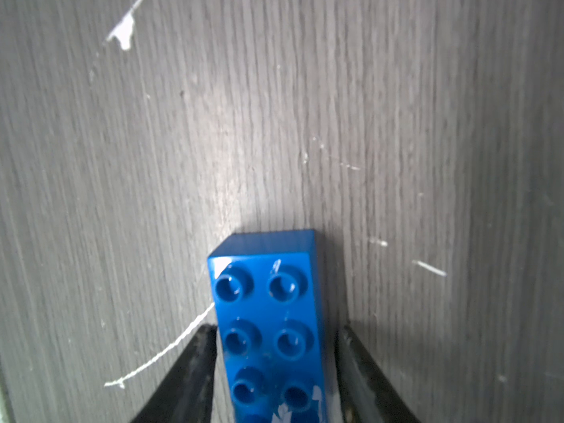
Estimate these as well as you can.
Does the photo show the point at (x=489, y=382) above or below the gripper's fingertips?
below
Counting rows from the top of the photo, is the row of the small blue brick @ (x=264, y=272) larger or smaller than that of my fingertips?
smaller
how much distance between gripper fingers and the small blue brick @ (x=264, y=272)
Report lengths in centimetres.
3.5 cm
